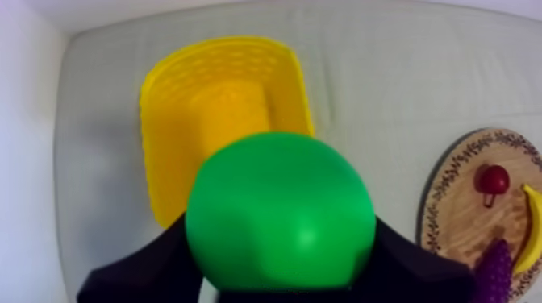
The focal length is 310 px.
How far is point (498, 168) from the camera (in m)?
0.393
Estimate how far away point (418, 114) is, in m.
0.452
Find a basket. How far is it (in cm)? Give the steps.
Pixel: (173, 161)
Endpoints: (144, 156), (297, 59)
Size in pixels = √((297 - 144)² + (156 - 59)²) = 181 px
True size ≈ 20.5 cm
Depth = focal length × true size / size in pixels = 310 × 20.5 / 181 = 35.1 cm
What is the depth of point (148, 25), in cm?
48.2
